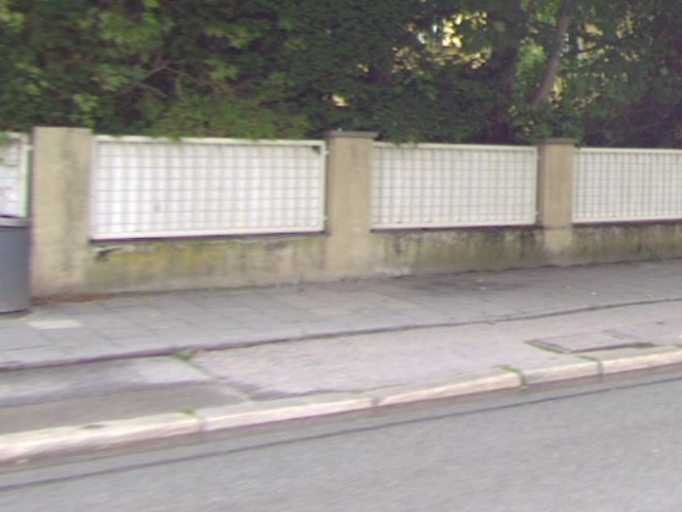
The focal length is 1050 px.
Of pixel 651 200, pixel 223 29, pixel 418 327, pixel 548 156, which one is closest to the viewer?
pixel 418 327

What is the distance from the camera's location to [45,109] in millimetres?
9756

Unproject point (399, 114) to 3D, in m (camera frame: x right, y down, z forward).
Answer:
(0.64, -1.45, 11.31)

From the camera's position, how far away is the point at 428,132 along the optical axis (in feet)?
38.5

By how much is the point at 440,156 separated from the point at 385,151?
698 millimetres

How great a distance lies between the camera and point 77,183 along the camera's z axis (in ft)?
32.3

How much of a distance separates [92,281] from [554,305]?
4120mm

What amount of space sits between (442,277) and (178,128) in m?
3.09

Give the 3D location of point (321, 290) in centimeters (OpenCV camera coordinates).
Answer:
(-14, 31, 1040)

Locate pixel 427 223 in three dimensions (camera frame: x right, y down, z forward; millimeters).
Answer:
(974, -338, 11705)

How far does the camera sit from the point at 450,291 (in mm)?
10364

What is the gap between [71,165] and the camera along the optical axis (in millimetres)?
9763

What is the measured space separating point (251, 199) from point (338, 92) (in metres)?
1.34

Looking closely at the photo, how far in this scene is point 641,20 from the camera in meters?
13.3

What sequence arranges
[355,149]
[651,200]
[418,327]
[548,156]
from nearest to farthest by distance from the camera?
[418,327], [355,149], [548,156], [651,200]

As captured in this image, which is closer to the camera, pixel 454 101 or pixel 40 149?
pixel 40 149

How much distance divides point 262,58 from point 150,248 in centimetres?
200

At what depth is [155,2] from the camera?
9.77 m

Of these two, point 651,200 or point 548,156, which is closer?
point 548,156

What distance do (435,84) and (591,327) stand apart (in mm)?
3652

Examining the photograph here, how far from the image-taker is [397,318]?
29.4 feet

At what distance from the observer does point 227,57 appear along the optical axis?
10454 mm

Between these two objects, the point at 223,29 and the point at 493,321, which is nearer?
the point at 493,321
